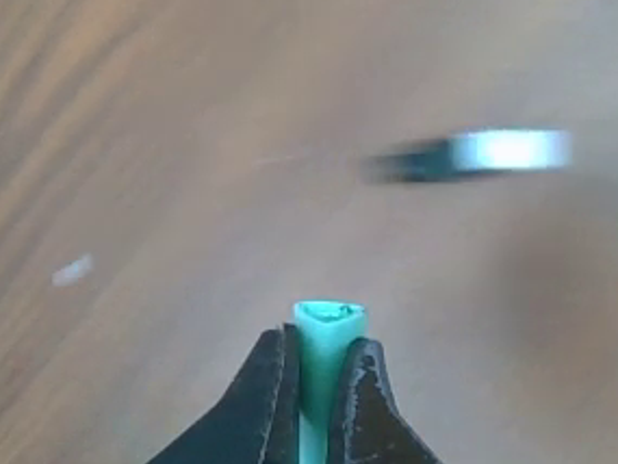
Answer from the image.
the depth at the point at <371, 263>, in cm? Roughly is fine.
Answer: 27
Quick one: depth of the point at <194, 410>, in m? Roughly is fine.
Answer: 0.29
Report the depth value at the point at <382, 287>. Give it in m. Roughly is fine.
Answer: 0.27
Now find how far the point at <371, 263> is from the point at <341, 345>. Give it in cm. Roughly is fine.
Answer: 14
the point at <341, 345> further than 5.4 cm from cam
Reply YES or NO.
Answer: YES.
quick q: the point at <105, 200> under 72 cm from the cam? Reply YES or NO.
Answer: YES.
